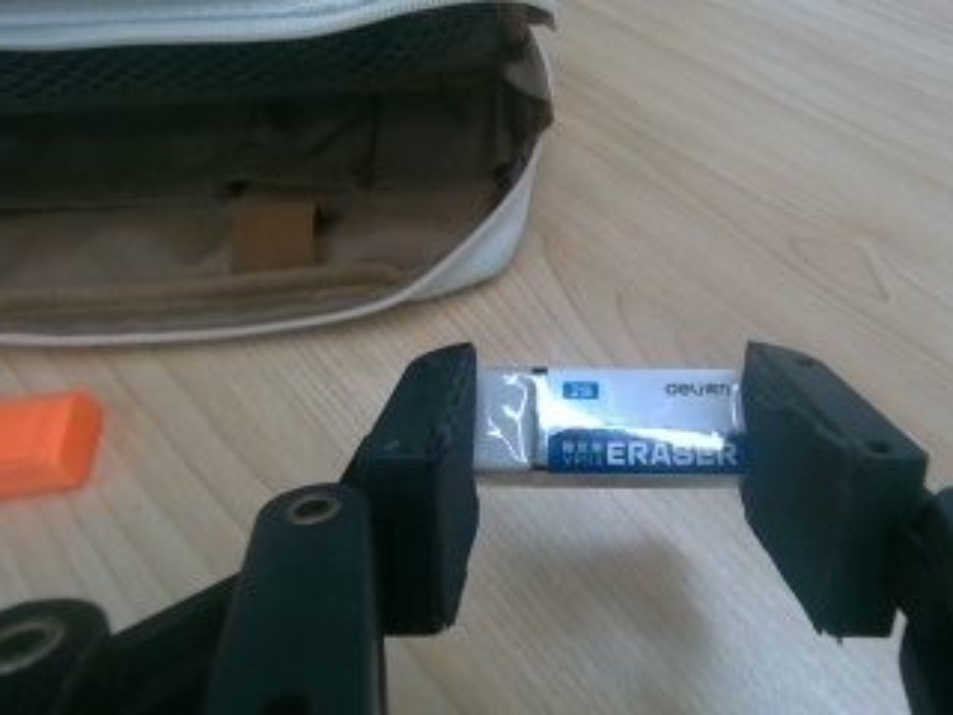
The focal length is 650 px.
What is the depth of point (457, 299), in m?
0.182
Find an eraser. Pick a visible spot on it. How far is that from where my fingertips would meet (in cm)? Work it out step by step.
Where the fingertips would meet: pixel (604, 394), depth: about 11.2 cm
Eraser: pixel (7, 448), depth: about 15.2 cm
Ahead = object depth - fingertip depth = 15.2 - 11.2 = 4.0 cm
Right of the fingertips: about -13.8 cm
Down from the fingertips: about 1.5 cm
Total distance = sqrt(ahead^2 + right^2 + down^2) = sqrt(4.0^2 + (-13.8)^2 + 1.5^2) = 14.4 cm
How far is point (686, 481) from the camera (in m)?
0.087
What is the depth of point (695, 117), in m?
0.217
